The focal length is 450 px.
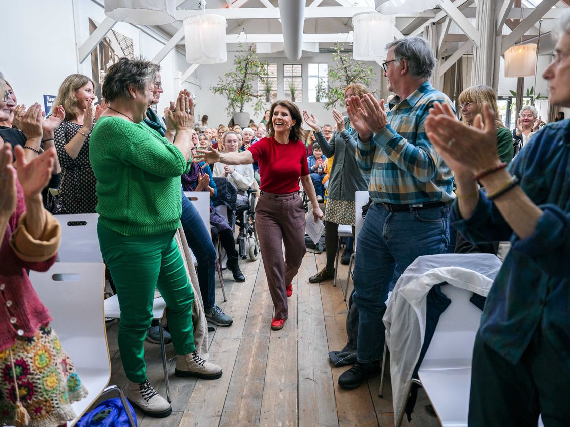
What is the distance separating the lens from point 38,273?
5.85ft

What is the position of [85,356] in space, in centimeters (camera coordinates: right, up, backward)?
(-78, -56, -174)

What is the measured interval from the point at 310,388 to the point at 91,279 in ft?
4.12

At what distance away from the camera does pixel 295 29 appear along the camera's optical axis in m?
5.08

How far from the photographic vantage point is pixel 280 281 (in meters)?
3.06

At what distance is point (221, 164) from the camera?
4.75 m

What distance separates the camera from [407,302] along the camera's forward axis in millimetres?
1719

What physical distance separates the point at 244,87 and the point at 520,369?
1074cm

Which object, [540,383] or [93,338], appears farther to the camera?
[93,338]

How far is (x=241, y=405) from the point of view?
7.13 ft

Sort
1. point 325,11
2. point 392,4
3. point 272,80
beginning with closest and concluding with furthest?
point 392,4
point 325,11
point 272,80

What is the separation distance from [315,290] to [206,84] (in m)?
13.3

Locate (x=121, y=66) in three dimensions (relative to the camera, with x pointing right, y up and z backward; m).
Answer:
(-0.70, 0.63, -1.91)

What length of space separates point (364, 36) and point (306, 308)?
285cm

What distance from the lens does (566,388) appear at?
3.12 feet

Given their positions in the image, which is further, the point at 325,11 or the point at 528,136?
the point at 325,11

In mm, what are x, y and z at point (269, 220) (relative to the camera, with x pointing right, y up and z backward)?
(-106, -46, -3034)

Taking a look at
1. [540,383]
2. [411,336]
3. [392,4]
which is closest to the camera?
[540,383]

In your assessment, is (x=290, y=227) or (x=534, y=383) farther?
(x=290, y=227)

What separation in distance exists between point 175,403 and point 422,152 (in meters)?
1.66

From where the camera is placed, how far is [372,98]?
1727mm

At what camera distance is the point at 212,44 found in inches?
188

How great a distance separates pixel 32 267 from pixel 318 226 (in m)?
2.85
